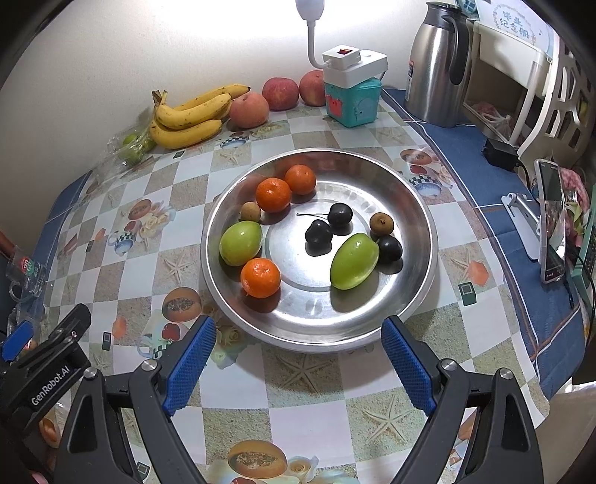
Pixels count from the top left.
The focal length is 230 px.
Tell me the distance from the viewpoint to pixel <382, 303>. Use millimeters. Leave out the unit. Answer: 193
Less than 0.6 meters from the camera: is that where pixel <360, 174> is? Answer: yes
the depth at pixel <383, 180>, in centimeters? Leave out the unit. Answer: 24
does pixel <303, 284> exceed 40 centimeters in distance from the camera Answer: no
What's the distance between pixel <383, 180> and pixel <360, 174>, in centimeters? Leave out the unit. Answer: 3
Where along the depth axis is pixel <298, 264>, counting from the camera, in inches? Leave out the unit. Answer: 9
